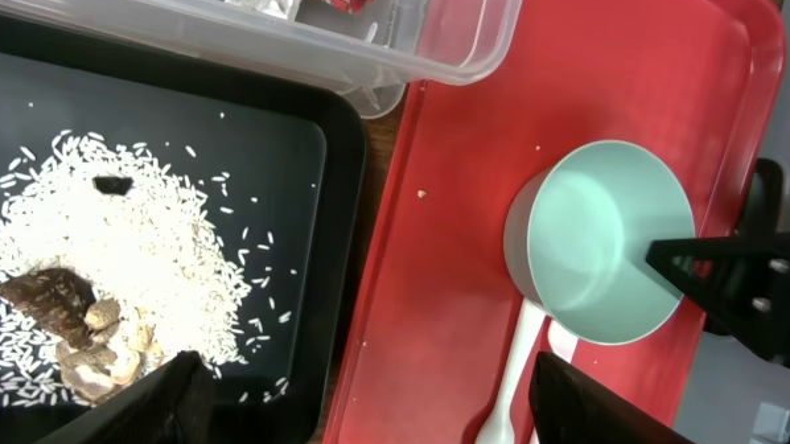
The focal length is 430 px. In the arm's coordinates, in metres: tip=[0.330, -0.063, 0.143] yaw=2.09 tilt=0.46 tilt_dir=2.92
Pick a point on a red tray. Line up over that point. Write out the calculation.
Red tray: at (645, 62)
Spot straight below the gripper: (283, 250)
Error right in the image ≈ 0.256 m
Error up in the image ≈ 0.124 m
Image right, in the arm's axes = (cos(yaw), sin(yaw)) = (cos(2.09), sin(2.09)) = (-0.496, 0.868)
Image up, in the arm's axes = (-sin(yaw), cos(yaw)) = (-0.868, -0.496)
Move = error right × image right + error up × image up = 0.256 × (-0.496, 0.868) + 0.124 × (-0.868, -0.496) = (-0.235, 0.161) m
Goal = tip + move = (0.330, -0.063) + (-0.235, 0.161) = (0.095, 0.098) m
Length of the move = √((-0.235)² + 0.161²) = 0.285 m
Lined up before the move (within 0.02 m)? 0.285 ≥ 0.02, so no
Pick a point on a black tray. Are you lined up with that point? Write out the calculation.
Black tray: at (126, 90)
Spot straight below the gripper: (283, 250)
Error right in the image ≈ -0.073 m
Error up in the image ≈ 0.081 m
Image right, in the arm's axes = (cos(yaw), sin(yaw)) = (cos(2.09), sin(2.09)) = (-0.496, 0.868)
Image up, in the arm's axes = (-sin(yaw), cos(yaw)) = (-0.868, -0.496)
Move = error right × image right + error up × image up = -0.073 × (-0.496, 0.868) + 0.081 × (-0.868, -0.496) = (-0.034, -0.104) m
Goal = tip + move = (0.330, -0.063) + (-0.034, -0.104) = (0.296, -0.167) m
Length of the move = √((-0.034)² + (-0.104)²) = 0.109 m
Lined up (within 0.02 m)? 0.109 ≥ 0.02, so no
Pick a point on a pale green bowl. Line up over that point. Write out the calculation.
Pale green bowl: at (604, 205)
Spot straight below the gripper: (283, 250)
Error right in the image ≈ 0.218 m
Error up in the image ≈ 0.023 m
Image right, in the arm's axes = (cos(yaw), sin(yaw)) = (cos(2.09), sin(2.09)) = (-0.496, 0.868)
Image up, in the arm's axes = (-sin(yaw), cos(yaw)) = (-0.868, -0.496)
Move = error right × image right + error up × image up = 0.218 × (-0.496, 0.868) + 0.023 × (-0.868, -0.496) = (-0.128, 0.178) m
Goal = tip + move = (0.330, -0.063) + (-0.128, 0.178) = (0.202, 0.115) m
Length of the move = √((-0.128)² + 0.178²) = 0.219 m
Lined up before the move (within 0.02 m)? 0.219 ≥ 0.02, so no
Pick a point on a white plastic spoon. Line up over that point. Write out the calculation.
White plastic spoon: at (496, 438)
Spot straight below the gripper: (283, 250)
Error right in the image ≈ 0.145 m
Error up in the image ≈ -0.141 m
Image right, in the arm's axes = (cos(yaw), sin(yaw)) = (cos(2.09), sin(2.09)) = (-0.496, 0.868)
Image up, in the arm's axes = (-sin(yaw), cos(yaw)) = (-0.868, -0.496)
Move = error right × image right + error up × image up = 0.145 × (-0.496, 0.868) + (-0.141) × (-0.868, -0.496) = (0.050, 0.196) m
Goal = tip + move = (0.330, -0.063) + (0.050, 0.196) = (0.380, 0.133) m
Length of the move = √(0.050² + 0.196²) = 0.202 m
Lined up before the move (within 0.02 m)? 0.202 ≥ 0.02, so no
